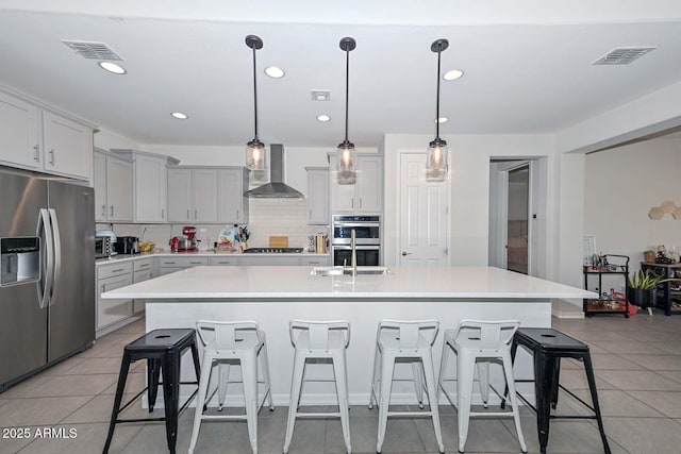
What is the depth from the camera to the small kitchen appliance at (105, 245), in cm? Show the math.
Edges: (103, 235), (103, 258)
Actual size parallel to the image plane ≈ 27.8 cm
Size in pixels = 258 − 235 = 23 px
Focal length ≈ 310 px
Depth = focal length × actual size / size in pixels = 310 × 27.8 / 23 = 374.7 cm
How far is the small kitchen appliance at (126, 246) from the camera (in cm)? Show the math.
Edges: (113, 245), (138, 245)
Actual size parallel to the image plane ≈ 34.2 cm
Size in pixels = 138 − 113 = 25 px
Depth = focal length × actual size / size in pixels = 310 × 34.2 / 25 = 424.1 cm
